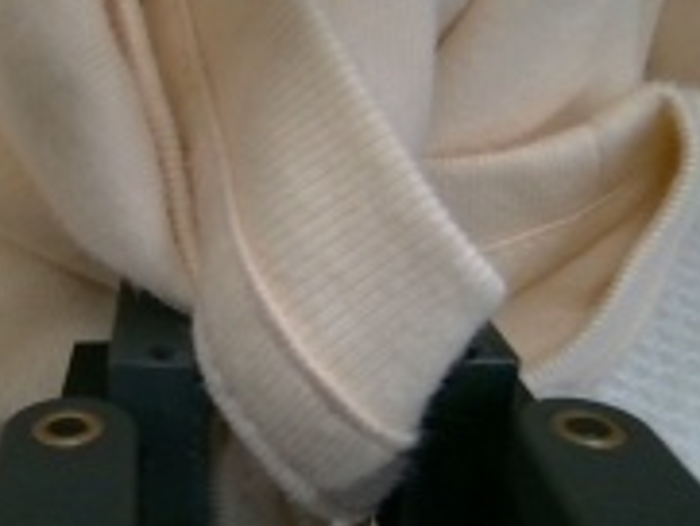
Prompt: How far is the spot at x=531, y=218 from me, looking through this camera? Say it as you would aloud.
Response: twelve centimetres

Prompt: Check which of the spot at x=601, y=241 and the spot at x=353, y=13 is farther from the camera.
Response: the spot at x=601, y=241

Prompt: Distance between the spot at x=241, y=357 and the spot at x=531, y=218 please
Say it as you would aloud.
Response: five centimetres

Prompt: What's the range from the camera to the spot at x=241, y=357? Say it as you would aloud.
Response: eight centimetres

